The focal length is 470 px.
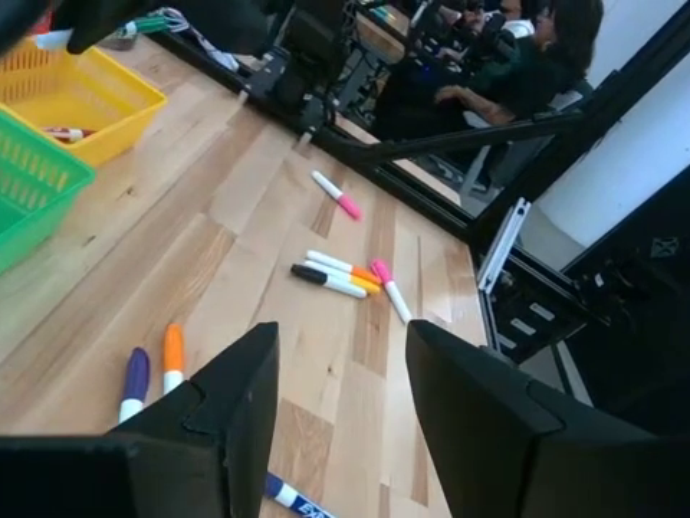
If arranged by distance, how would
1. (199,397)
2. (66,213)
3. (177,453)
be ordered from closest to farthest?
(177,453), (199,397), (66,213)

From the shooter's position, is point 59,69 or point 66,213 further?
point 59,69

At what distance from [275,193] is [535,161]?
1.250ft

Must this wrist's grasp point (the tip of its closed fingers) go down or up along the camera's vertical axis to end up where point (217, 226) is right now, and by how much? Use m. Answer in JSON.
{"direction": "up", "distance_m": 0.051}

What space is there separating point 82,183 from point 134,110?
17.3 centimetres

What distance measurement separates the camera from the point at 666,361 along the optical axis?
226.7 cm

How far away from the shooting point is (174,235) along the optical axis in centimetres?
39.2

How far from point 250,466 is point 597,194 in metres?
3.939

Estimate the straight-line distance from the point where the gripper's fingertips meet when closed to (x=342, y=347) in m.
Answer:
0.313

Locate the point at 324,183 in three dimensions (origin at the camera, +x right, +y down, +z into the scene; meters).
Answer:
(-0.029, -0.099, 0.612)

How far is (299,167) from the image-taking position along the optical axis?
2.023ft

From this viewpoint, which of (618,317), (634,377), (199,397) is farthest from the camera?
(634,377)

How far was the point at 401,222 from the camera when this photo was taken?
0.678 m

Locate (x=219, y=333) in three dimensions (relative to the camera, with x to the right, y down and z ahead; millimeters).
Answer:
(-96, 56, 347)

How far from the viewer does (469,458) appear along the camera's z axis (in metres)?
0.078

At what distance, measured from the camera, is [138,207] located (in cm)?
39.0

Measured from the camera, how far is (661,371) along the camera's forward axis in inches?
88.73

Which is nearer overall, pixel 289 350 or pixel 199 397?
pixel 199 397

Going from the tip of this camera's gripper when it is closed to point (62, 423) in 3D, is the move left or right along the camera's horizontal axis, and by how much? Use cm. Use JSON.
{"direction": "left", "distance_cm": 15.5}

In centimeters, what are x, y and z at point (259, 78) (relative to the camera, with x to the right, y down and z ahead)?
(-12.8, -26.8, 68.4)

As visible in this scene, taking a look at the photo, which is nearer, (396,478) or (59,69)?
(396,478)

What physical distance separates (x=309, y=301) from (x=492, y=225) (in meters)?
0.404

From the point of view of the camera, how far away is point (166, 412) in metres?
0.061

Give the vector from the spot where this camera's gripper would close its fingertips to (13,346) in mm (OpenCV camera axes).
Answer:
(-193, 30, 142)

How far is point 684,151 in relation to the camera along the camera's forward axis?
10.048ft

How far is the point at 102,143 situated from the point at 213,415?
0.360 metres

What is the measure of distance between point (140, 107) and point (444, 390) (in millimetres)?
441
